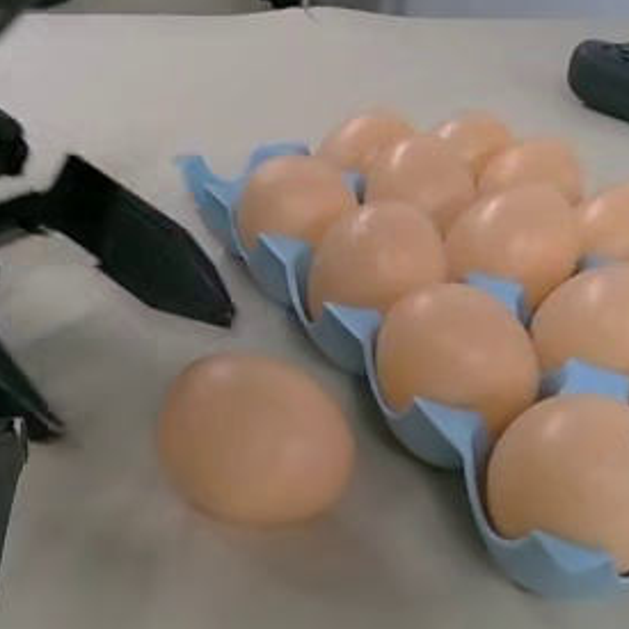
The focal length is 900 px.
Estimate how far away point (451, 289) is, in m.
0.242
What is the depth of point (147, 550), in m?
0.232
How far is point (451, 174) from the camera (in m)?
0.324
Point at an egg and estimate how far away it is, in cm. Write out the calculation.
Location: (454, 346)
Edges: (378, 335), (538, 372)
Span in pixels = sqrt((538 - 378)**2 + (372 - 335)**2) = 164 px
True span ~ 4.2 cm
Depth = focal length * true span / span in pixels = 900 * 4.2 / 164 = 23.0 cm
